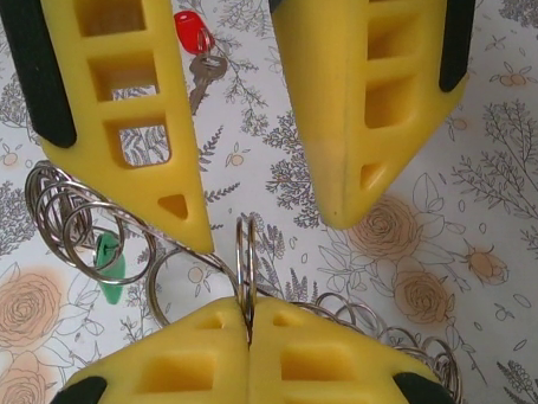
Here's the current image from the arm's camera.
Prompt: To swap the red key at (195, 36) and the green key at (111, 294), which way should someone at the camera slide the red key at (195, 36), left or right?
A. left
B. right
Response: A. left

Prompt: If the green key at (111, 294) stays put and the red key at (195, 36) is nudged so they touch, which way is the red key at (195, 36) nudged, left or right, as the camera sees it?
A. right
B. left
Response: B. left

